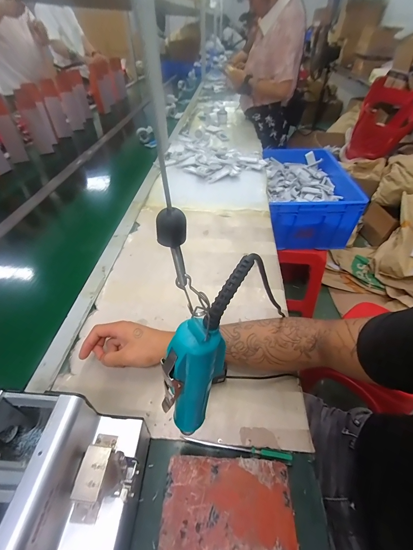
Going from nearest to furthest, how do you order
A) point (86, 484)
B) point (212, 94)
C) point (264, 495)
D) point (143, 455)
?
point (86, 484) < point (264, 495) < point (143, 455) < point (212, 94)

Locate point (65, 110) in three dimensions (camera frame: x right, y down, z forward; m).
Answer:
(-0.688, -0.808, 1.240)

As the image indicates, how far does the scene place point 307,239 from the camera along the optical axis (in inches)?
39.95

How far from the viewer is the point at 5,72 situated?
1.479 meters

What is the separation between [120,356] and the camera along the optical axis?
386 millimetres

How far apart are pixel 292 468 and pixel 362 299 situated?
131.8 centimetres

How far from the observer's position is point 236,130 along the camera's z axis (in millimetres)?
1233

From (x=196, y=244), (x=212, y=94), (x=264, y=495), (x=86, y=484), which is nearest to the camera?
(x=86, y=484)

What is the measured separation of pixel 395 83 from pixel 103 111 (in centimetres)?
203.9

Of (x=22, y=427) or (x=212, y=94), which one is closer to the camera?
(x=22, y=427)

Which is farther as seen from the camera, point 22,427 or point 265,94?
point 265,94

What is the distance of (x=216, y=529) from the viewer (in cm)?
26.8

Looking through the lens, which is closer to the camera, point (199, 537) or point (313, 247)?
point (199, 537)

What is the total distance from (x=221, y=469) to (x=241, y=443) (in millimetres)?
59

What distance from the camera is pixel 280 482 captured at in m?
0.296

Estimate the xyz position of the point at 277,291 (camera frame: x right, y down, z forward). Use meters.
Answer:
(0.154, 0.035, 0.548)

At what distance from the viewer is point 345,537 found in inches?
14.48

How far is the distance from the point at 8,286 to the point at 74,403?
48.75 inches

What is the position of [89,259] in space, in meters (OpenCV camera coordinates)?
(-0.715, -0.096, 1.545)

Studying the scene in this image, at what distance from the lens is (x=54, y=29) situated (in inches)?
73.41

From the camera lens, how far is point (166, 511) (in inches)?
10.96

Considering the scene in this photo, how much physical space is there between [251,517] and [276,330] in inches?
8.78

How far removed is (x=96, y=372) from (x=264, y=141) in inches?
54.90
